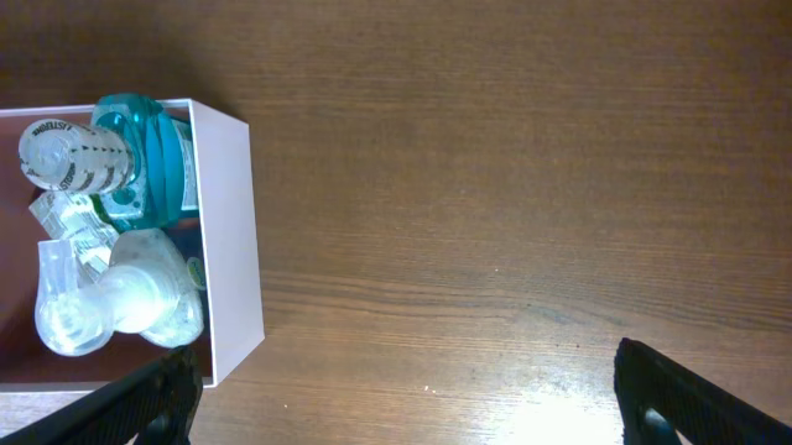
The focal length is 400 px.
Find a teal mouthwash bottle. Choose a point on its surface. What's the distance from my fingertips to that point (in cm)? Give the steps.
Where the fingertips would meet: at (391, 368), depth ≈ 9.5 cm
Teal mouthwash bottle: at (121, 160), depth ≈ 19.9 cm
Forward = object depth − fingertip depth = 19.9 − 9.5 = 10.4 cm
Right of the fingertips ≈ -13.5 cm
Down from the fingertips ≈ -6.6 cm
Straight-line distance = √(forward² + right² + down²) = √(10.4² + (-13.5)² + (-6.6)²) = 18.3 cm
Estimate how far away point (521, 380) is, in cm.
35.2
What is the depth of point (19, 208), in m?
0.334
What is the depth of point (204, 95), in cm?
34.5
